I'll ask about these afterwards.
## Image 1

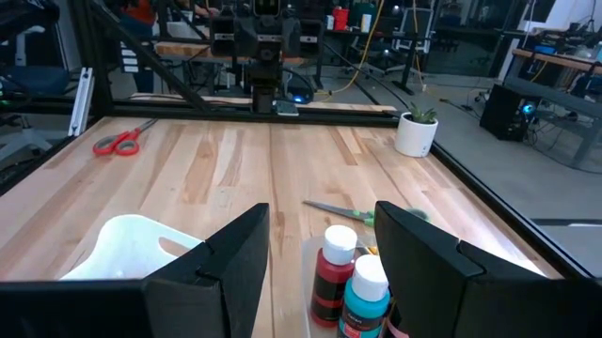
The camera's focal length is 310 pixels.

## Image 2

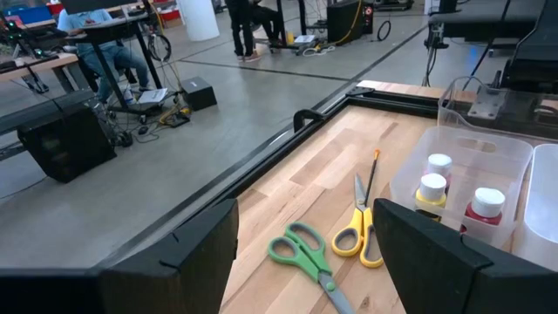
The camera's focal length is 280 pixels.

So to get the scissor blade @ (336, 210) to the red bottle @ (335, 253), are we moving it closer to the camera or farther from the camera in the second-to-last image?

closer

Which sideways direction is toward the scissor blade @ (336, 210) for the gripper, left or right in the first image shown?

right

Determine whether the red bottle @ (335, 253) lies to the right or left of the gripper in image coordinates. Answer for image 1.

right

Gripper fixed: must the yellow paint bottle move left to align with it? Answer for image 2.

yep

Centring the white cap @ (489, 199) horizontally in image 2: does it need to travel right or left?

left

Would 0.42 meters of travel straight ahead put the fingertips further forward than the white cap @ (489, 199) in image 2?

yep

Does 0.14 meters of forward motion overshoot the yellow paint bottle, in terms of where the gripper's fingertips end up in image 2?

nope

